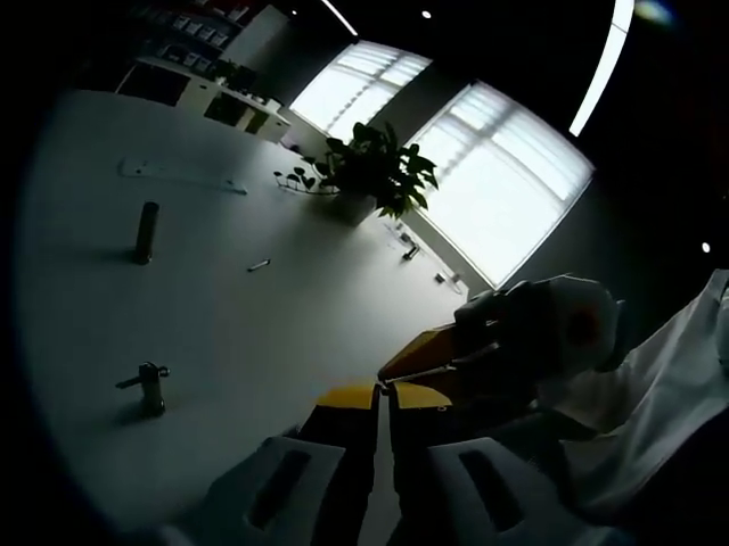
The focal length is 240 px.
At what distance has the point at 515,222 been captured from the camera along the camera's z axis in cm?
202.4

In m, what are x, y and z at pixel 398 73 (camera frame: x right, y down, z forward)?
(0.249, -2.796, 2.406)

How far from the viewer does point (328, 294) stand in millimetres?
401

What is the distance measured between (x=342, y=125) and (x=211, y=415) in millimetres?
3444

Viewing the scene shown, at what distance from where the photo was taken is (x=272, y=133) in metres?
2.43

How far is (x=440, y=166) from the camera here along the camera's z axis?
2.28 m

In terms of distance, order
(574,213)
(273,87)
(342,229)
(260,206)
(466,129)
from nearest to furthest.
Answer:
(260,206), (342,229), (574,213), (466,129), (273,87)

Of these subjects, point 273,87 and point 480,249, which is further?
point 273,87

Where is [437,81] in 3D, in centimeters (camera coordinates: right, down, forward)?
(70.5, -238.6, 214.0)

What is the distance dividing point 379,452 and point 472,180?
8.058 feet

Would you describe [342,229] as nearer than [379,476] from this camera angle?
No

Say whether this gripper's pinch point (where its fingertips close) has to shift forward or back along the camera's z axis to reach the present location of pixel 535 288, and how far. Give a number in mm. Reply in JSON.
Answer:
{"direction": "forward", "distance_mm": 42}

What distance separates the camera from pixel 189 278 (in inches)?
8.23

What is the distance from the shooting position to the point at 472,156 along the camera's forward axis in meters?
2.14

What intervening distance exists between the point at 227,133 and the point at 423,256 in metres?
1.17

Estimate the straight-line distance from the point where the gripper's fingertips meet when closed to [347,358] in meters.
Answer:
0.21

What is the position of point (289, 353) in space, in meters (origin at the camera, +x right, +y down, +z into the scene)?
(-0.102, 0.086, 0.251)

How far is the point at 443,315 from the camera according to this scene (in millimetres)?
787

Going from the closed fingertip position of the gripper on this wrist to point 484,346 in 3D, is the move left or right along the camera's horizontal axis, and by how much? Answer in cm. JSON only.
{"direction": "right", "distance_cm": 6.7}

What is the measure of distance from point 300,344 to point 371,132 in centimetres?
69.2

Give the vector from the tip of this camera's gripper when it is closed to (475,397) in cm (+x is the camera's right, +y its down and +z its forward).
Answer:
(6.0, 2.1, 2.1)

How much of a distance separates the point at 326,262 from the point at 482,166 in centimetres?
227.1

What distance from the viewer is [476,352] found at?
0.477 ft

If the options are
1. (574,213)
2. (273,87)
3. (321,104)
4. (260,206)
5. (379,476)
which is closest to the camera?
(379,476)

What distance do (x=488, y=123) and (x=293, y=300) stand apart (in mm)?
2729

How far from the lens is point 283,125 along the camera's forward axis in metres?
2.44

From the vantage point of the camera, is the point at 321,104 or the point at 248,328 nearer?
the point at 248,328
